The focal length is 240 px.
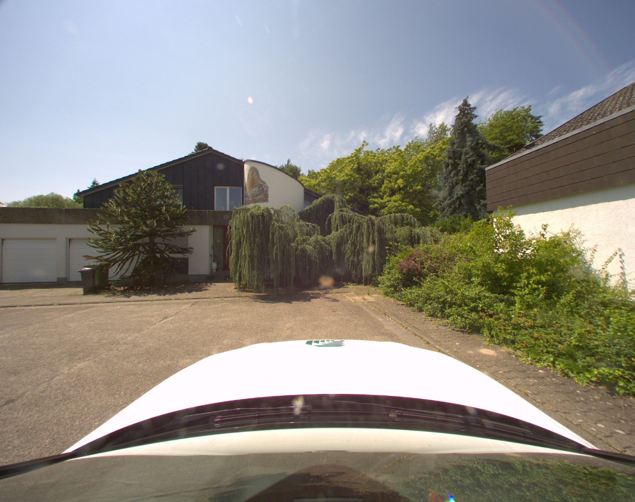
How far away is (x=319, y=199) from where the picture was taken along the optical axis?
1279 centimetres

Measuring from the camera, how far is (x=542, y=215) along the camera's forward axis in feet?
21.1

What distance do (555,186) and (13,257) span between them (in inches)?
837

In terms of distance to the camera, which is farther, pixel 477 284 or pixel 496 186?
pixel 496 186

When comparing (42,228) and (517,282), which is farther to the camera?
(42,228)

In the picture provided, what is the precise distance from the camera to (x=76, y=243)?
11.7 m

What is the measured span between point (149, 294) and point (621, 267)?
44.9 ft

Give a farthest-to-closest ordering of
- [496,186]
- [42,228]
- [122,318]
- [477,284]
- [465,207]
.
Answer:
[465,207], [42,228], [496,186], [122,318], [477,284]

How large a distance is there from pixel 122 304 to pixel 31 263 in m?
8.31

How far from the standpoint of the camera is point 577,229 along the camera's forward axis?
5.67m

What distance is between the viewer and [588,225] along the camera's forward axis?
5.48 m

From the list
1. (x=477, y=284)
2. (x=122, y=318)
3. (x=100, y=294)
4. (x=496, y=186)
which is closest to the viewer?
(x=477, y=284)

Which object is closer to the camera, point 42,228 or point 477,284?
point 477,284

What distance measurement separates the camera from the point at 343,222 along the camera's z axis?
13009 mm

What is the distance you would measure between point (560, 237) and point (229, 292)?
10.2 metres

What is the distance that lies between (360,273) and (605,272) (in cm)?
691

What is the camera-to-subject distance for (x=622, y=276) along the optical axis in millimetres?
4898

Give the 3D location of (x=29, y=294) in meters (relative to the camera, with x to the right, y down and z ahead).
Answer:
(-11.80, 1.77, 9.58)

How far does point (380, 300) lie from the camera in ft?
23.2

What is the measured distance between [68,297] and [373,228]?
12015 millimetres

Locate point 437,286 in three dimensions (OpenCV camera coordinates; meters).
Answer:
(2.75, 0.88, 5.67)

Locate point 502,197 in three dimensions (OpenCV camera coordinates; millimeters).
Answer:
(5695, -1612, 7493)

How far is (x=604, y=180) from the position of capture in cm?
507
